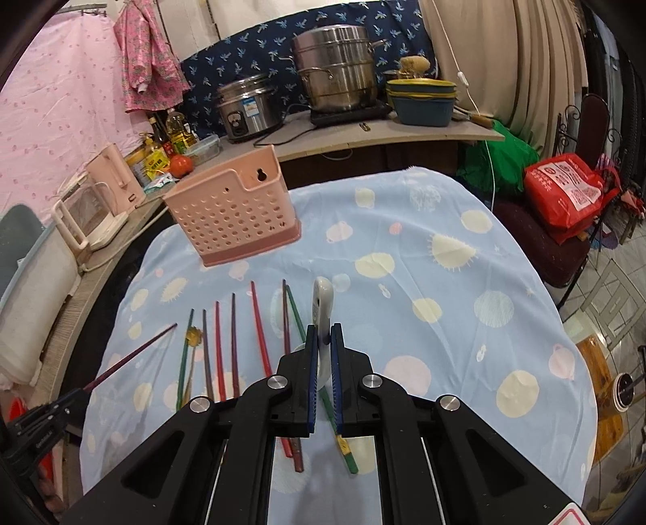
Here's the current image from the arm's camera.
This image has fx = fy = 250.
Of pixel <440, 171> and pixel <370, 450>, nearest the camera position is pixel <370, 450>.
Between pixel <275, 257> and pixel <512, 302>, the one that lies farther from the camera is pixel <275, 257>.
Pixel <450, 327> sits 233mm from the camera.
